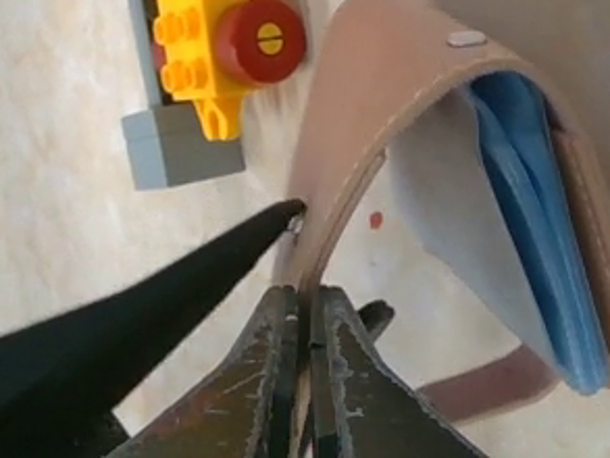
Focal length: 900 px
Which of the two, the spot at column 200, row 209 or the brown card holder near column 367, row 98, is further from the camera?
The spot at column 200, row 209.
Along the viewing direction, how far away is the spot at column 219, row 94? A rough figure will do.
29 centimetres.
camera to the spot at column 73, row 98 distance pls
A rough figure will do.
48 centimetres.
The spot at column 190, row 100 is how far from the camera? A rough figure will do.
32 centimetres.
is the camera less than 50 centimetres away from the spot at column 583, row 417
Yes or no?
Yes.
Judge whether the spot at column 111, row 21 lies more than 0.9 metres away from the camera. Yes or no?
No.
